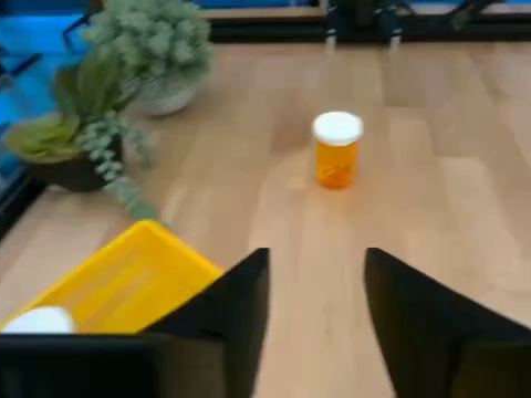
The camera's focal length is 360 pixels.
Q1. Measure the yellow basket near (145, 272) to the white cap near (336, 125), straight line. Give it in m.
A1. 0.208 m

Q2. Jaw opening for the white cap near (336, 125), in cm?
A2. 4.4 cm

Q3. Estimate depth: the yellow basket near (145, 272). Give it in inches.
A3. 11.1 in

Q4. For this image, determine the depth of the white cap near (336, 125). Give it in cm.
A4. 33.0 cm

